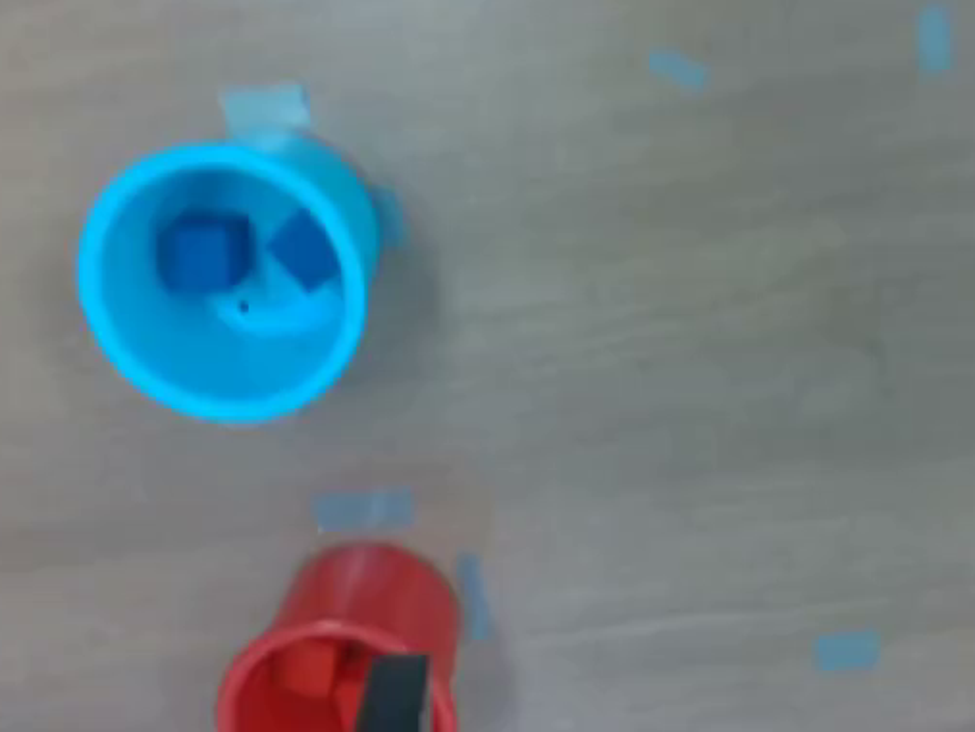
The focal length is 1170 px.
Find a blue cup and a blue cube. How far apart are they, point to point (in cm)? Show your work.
Blue cup: at (237, 357), depth ≈ 46.2 cm
Blue cube: at (203, 245), depth ≈ 44.5 cm
Difference across the image ≈ 4.4 cm
Depth difference = 46.2 − 44.5 = 1.7 cm
Total distance = √(difference across the image² + depth difference²) = √(4.4² + 1.7²) = 4.7 cm
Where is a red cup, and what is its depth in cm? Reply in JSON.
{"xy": [365, 601], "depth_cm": 47.3}
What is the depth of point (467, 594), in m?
0.527
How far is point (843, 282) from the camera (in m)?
0.469
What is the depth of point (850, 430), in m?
0.489
